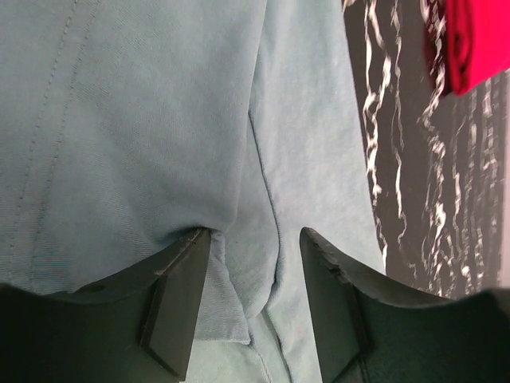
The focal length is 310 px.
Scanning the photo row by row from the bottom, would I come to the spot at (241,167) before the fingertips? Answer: No.
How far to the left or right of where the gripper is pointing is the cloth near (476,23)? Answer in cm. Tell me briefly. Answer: Maybe 21.6 cm to the right.
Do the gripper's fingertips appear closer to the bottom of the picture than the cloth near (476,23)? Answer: Yes.
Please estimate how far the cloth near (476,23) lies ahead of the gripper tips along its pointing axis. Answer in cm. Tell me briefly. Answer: 24.2 cm forward.
